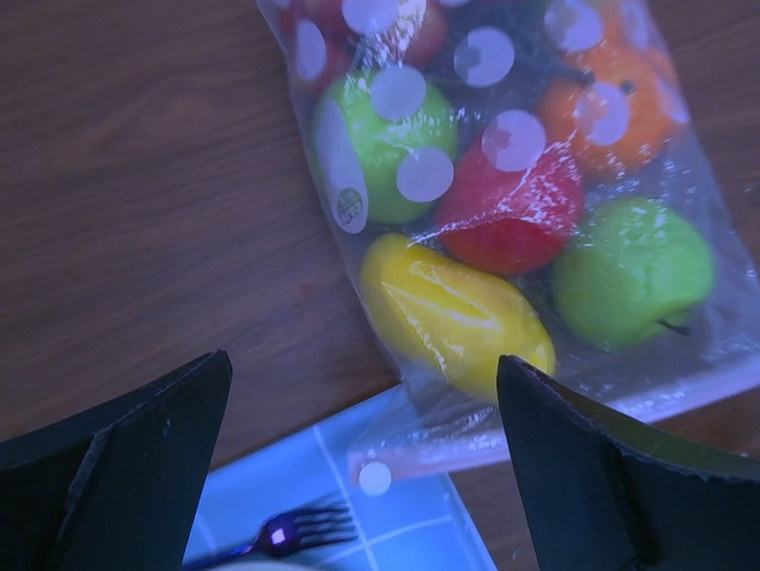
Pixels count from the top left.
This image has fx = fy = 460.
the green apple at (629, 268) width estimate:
0.074 m
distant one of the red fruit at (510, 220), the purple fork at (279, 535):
the purple fork
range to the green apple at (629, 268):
0.214 m
